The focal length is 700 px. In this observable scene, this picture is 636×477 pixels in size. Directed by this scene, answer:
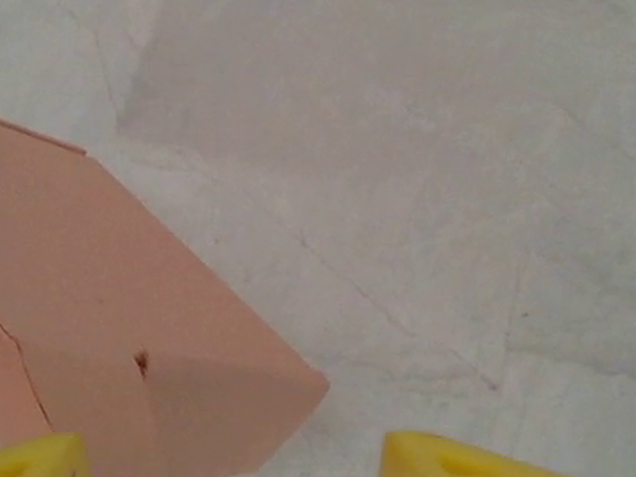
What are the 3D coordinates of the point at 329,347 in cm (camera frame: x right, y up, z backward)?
(0.4, -4.5, -29.6)

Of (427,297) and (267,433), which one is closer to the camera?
(267,433)

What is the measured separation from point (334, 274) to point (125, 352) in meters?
0.160

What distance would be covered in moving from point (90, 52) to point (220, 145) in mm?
97

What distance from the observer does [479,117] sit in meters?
0.325

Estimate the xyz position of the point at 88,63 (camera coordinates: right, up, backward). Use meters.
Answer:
(-0.122, 0.093, -0.357)

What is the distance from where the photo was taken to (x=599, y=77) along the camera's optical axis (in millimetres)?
326

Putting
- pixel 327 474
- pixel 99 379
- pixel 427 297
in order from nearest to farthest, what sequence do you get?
pixel 99 379, pixel 327 474, pixel 427 297

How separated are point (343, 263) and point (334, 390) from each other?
5.4 cm

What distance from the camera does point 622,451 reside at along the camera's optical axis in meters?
0.274

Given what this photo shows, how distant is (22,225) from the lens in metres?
0.179

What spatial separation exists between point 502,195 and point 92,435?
0.226 meters

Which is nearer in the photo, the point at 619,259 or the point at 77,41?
the point at 619,259

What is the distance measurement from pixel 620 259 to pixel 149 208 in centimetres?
20.2

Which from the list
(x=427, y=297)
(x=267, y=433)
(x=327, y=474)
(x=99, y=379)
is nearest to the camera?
(x=99, y=379)

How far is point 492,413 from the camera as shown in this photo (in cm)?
28.2

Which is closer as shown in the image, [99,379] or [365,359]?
[99,379]

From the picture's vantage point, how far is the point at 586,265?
0.298 metres

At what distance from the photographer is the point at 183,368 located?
17.0 cm

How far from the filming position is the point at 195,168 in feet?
1.081

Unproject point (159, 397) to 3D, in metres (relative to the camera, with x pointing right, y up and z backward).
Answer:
(-0.037, -0.037, -0.163)

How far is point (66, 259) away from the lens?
0.180m
